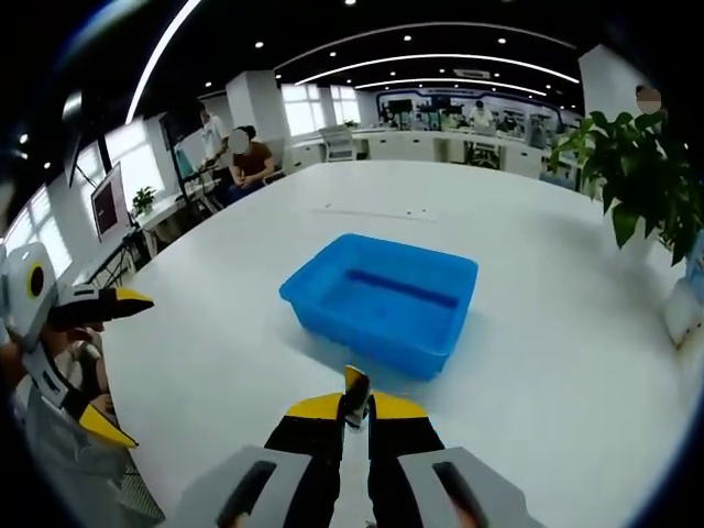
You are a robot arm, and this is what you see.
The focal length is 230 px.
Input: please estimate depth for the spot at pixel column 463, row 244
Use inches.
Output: Roughly 13.2 inches
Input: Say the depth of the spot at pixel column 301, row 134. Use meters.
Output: Roughly 4.456 meters
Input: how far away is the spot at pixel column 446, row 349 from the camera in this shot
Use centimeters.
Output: Roughly 14.8 centimeters
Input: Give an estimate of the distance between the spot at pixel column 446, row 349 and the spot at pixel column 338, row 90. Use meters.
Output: Roughly 6.561 meters
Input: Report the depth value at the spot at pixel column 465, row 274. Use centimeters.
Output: Roughly 22.1 centimeters
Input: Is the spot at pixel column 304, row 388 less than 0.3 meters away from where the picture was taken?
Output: Yes
